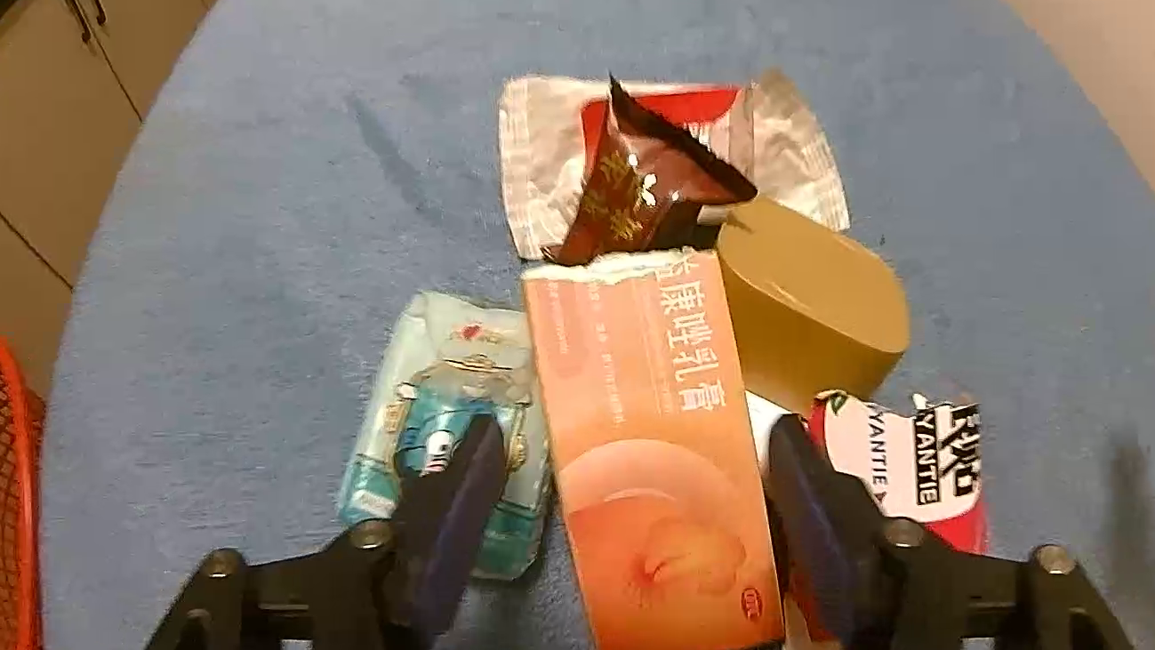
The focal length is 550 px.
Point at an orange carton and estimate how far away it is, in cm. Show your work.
Pixel: (659, 475)
Edge pixels: (554, 476), (752, 442)
Size in the image = sqrt((752 - 554)^2 + (476 - 442)^2) = 201 px
True size: about 4.5 cm
Distance from the camera = focal length * true size / size in the image = 550 * 4.5 / 201 = 12.3 cm
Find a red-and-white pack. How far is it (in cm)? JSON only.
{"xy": [917, 466], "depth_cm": 11.6}
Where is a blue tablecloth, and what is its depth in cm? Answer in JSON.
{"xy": [285, 190], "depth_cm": 19.5}
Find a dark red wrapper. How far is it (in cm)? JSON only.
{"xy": [641, 190], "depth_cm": 15.0}
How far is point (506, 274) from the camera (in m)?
0.189
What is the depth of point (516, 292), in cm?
18.6
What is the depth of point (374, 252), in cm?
18.6
